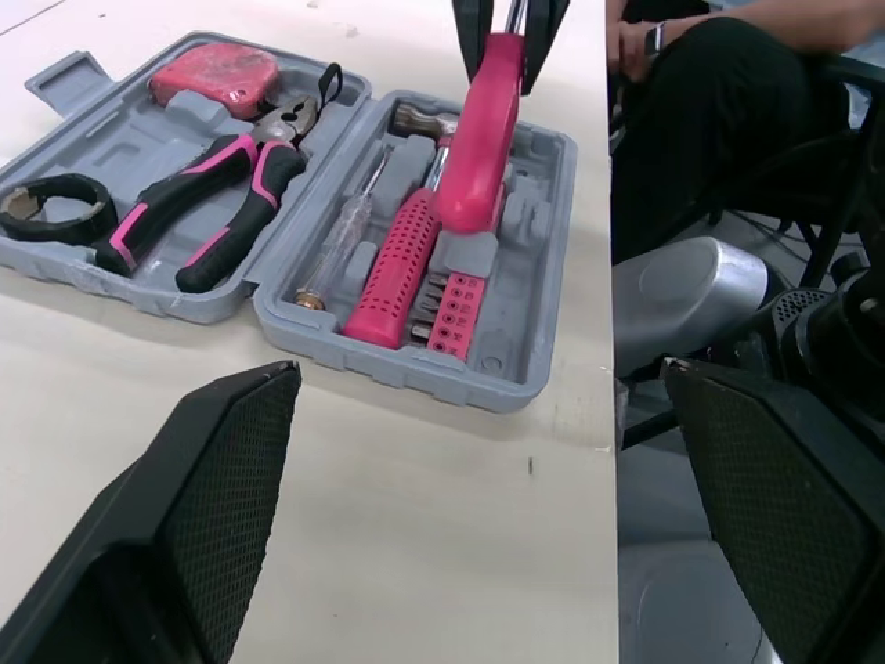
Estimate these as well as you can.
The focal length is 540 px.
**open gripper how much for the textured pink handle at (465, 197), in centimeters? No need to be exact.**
~2 centimetres.

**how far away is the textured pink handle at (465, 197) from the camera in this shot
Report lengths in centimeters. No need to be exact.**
~18 centimetres.

